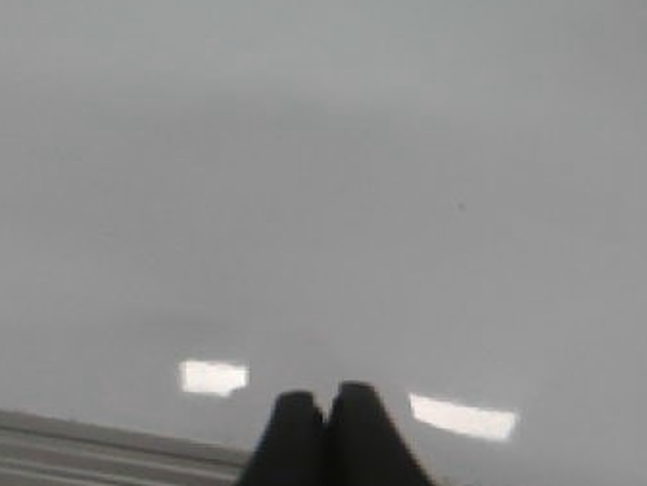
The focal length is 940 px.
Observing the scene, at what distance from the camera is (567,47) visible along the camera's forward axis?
188 millimetres

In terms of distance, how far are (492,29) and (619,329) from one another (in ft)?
0.232

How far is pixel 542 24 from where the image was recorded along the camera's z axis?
0.613ft

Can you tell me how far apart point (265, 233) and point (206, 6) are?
0.049 meters

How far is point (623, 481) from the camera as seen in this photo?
0.707ft

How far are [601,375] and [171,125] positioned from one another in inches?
4.26

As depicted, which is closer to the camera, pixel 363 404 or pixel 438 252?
pixel 363 404

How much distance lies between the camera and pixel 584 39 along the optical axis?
0.188m

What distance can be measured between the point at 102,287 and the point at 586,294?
0.105m

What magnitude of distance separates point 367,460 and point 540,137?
115 mm

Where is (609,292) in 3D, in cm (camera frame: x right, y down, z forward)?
(6.2, 1.1, 20.3)

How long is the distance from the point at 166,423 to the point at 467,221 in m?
0.083

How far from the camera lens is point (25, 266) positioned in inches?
8.15

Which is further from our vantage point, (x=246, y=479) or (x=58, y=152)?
(x=58, y=152)

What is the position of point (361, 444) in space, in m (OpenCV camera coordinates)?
(0.004, 0.021, 0.099)

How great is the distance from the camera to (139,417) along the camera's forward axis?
0.717 feet

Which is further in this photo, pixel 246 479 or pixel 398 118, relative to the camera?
pixel 398 118

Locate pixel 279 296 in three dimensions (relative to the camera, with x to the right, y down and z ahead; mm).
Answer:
(-10, 12, 207)

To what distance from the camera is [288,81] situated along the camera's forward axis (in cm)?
19.3

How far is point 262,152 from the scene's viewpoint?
19.8 cm

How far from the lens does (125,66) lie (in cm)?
19.3
